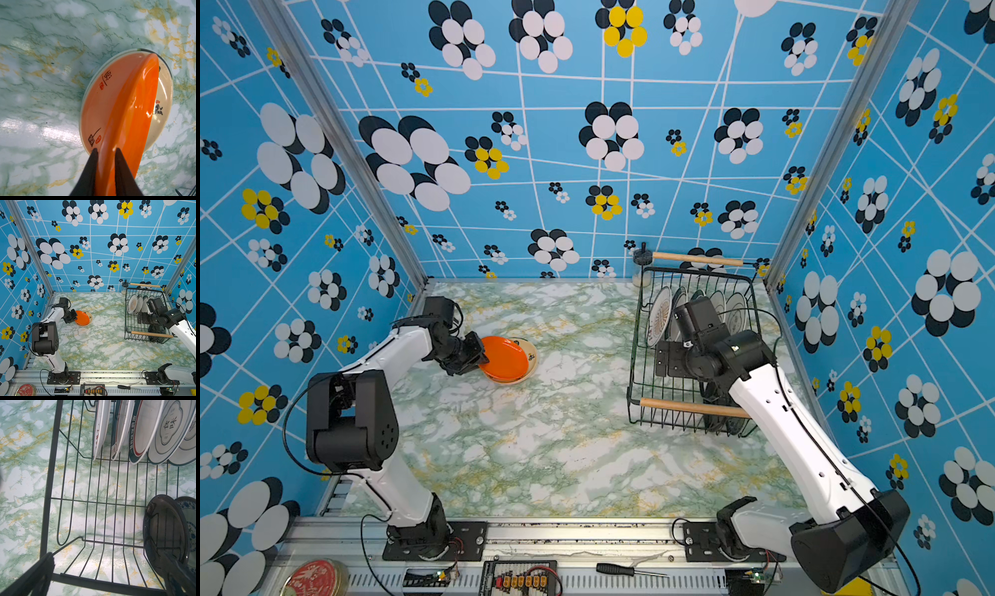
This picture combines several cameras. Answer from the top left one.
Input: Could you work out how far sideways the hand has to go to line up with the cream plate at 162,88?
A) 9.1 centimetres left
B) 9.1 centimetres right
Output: B) 9.1 centimetres right
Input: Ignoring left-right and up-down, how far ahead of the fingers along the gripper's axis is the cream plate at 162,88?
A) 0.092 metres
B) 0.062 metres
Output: A) 0.092 metres
